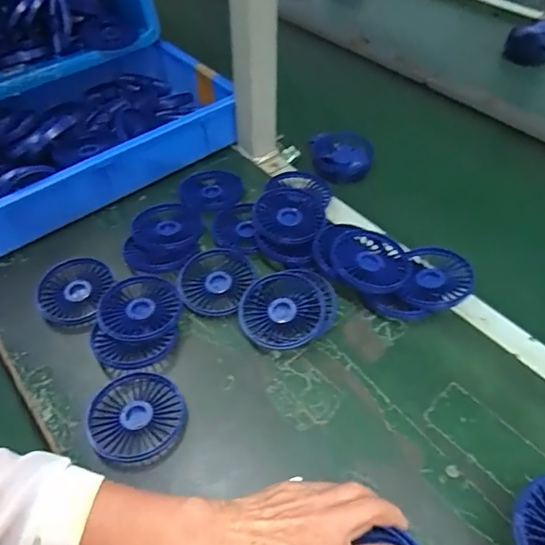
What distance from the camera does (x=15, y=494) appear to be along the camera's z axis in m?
0.330

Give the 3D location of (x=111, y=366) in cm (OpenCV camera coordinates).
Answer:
(-16.1, 9.4, 48.3)

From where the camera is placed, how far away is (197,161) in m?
0.694

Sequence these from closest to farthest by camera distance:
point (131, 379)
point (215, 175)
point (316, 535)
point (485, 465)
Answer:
point (316, 535) < point (485, 465) < point (131, 379) < point (215, 175)

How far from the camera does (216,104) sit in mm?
646

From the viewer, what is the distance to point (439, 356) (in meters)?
0.488

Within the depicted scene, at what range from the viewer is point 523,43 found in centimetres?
91.3

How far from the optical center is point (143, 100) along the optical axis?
72.2 cm

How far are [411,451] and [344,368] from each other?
98 millimetres

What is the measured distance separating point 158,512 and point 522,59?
3.278 feet

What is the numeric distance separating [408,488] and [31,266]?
48.3 cm

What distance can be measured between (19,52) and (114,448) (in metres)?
0.628

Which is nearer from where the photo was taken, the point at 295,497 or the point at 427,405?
the point at 295,497

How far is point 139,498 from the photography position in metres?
0.345

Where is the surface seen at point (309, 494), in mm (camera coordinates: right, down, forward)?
(28, 166, 363)

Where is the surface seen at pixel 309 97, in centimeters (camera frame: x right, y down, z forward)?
(6.7, -32.1, 88.9)

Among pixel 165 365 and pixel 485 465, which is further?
pixel 165 365

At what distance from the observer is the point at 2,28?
0.738 metres

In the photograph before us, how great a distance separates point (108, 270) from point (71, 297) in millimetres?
50

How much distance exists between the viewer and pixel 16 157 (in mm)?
650

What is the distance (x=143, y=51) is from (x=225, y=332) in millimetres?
498

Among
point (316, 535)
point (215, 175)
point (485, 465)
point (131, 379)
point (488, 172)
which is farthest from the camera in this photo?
point (488, 172)

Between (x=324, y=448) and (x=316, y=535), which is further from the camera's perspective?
(x=324, y=448)
